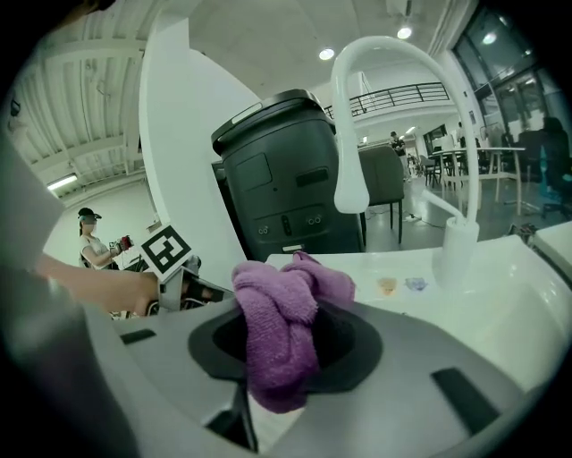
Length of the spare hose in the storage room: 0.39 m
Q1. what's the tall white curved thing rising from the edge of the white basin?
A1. It's a gooseneck faucet.

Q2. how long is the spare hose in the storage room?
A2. 0.39 m

Q3. Work out whether the cloth @ (281,313) or point (406,242) is the more distant one.
A3. point (406,242)

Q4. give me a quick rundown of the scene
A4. A gripper is holding a twisted purple cloth next to a white sink with a white faucet. Behind it there's a big dark bin and a chair, with tables and an upper railing further back in a bright indoor space. A person in a dark cap is off to the left, near a black and white square marker.

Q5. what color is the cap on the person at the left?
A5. The cap is black.

